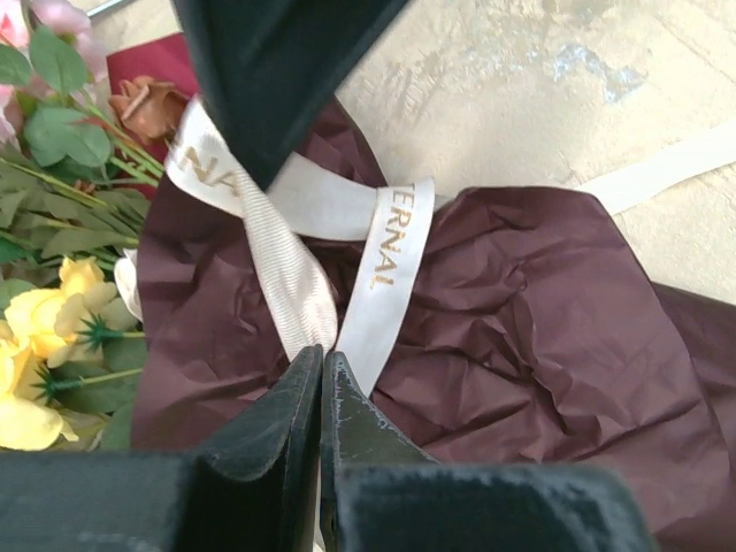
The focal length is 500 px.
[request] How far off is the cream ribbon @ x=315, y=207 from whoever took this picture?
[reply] about 0.193 meters
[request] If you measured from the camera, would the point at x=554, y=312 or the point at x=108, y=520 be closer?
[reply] the point at x=108, y=520
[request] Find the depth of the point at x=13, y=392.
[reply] about 0.217 meters
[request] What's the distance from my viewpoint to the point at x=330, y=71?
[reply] about 0.128 meters
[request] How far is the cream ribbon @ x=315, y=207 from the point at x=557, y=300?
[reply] about 0.118 meters
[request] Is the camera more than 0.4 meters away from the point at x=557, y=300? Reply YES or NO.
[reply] NO
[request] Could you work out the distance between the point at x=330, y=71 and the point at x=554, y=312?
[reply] about 0.154 meters
